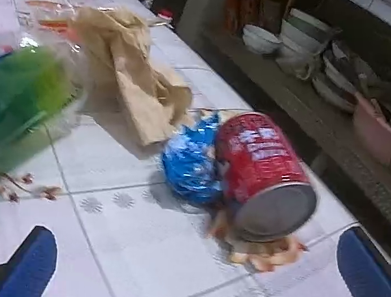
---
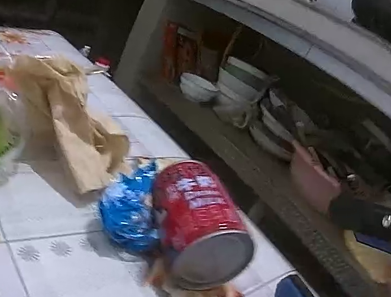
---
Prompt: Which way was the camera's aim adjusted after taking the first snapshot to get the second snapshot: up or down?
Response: up

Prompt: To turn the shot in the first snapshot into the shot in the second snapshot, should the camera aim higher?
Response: yes

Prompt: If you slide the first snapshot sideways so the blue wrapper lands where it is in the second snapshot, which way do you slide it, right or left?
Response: left

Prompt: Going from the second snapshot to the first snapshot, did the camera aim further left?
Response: yes

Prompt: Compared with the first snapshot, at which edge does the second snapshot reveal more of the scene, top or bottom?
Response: top

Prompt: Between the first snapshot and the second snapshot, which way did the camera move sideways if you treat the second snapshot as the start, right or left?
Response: left

